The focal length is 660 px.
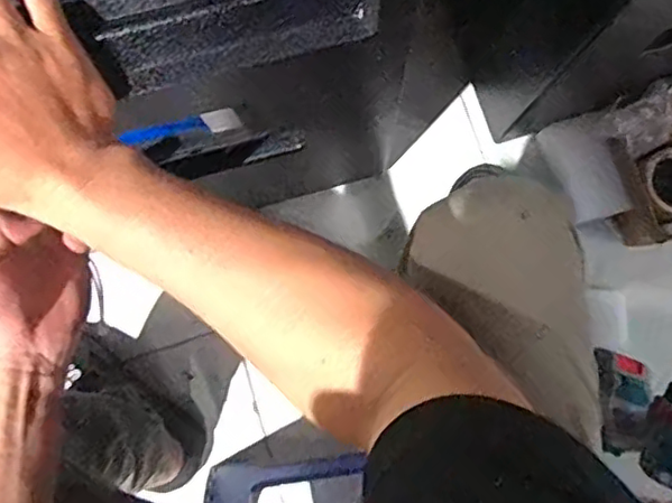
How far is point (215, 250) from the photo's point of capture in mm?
350

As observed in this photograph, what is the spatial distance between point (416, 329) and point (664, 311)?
73.1 centimetres

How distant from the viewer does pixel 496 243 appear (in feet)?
1.36

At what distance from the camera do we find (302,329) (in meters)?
0.34

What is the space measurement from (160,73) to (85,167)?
0.07 metres

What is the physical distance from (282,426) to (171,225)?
2.101 ft

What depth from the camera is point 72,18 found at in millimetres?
372

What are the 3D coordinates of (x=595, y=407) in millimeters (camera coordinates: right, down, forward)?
(175, 100, 451)

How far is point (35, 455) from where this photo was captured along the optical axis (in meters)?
0.44

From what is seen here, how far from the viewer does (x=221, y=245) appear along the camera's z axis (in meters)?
0.35

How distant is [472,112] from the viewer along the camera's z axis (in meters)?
0.93

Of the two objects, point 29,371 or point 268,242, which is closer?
point 268,242

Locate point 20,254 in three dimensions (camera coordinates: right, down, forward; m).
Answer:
(-0.202, -0.002, 0.448)

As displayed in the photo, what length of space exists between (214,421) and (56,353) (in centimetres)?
48.7

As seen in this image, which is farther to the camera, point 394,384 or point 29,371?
point 29,371

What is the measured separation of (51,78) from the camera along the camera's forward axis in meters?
0.35

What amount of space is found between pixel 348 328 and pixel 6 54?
22.3 centimetres

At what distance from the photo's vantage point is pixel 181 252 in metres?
0.35

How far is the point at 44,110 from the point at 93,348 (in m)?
0.60

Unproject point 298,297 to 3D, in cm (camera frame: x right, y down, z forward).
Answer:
(-1.7, 2.0, 34.1)
